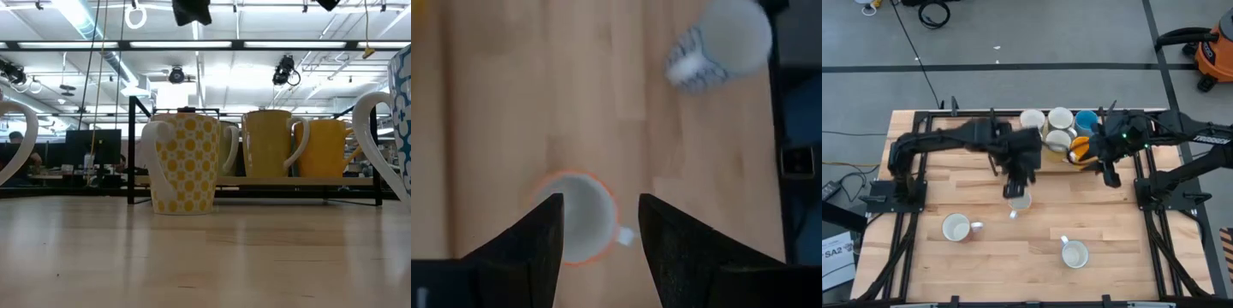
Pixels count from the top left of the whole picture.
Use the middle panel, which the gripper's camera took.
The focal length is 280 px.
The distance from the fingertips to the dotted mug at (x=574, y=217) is 19.4 cm.
